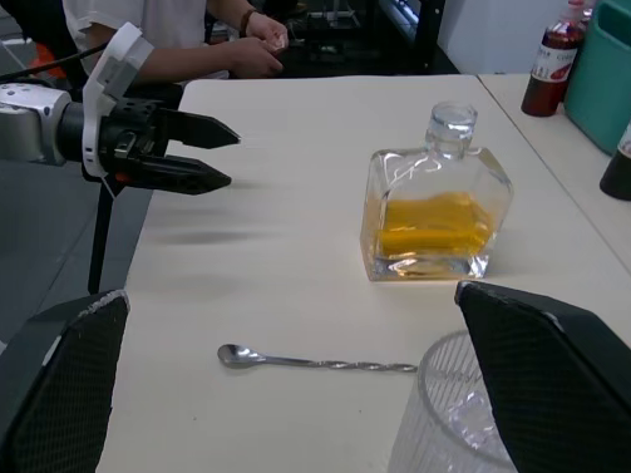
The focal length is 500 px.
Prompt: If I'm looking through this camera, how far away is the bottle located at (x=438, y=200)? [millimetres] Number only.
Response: 345

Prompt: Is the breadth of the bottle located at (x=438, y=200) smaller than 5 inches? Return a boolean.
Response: True

